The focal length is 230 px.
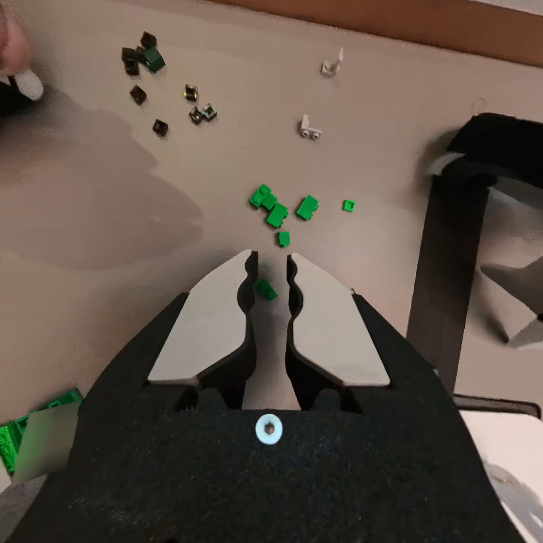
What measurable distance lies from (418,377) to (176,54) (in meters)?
0.241

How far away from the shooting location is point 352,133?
0.576ft

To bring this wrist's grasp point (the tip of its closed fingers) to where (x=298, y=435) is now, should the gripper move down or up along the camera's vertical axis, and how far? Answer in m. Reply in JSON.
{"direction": "down", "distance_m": 0.044}

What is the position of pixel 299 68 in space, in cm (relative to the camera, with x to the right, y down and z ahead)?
(2.1, -15.3, 17.2)

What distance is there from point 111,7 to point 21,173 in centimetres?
13.5

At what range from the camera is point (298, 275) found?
10.4 centimetres

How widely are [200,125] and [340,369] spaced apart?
0.186m

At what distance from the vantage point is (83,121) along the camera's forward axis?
0.164m

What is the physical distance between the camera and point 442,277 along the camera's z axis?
18.3 cm

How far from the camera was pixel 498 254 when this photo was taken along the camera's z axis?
7.28 inches

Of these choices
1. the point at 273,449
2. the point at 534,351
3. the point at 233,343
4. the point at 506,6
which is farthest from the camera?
the point at 534,351

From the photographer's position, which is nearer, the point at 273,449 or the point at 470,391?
the point at 273,449

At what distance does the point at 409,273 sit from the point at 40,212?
28.1 cm

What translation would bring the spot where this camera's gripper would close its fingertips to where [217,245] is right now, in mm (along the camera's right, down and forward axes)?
(-41, -10, 29)

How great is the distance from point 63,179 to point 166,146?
7.7 centimetres

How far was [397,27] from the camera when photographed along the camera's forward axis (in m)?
0.167

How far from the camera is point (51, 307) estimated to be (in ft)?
0.548

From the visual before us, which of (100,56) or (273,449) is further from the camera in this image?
(100,56)

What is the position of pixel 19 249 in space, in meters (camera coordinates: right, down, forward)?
(-0.182, -0.016, 0.164)

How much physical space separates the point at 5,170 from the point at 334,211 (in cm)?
24.0

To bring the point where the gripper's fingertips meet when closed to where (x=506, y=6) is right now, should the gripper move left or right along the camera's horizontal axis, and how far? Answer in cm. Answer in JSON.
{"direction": "right", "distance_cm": 15.3}

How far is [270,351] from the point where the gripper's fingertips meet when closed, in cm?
8.0

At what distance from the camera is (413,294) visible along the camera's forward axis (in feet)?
0.599

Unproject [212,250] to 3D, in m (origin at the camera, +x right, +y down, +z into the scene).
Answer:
(-0.045, -0.016, 0.173)

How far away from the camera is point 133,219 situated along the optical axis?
16.9cm

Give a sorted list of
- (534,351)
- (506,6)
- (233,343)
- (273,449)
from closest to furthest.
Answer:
1. (273,449)
2. (233,343)
3. (506,6)
4. (534,351)

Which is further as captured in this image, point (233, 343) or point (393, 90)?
point (393, 90)
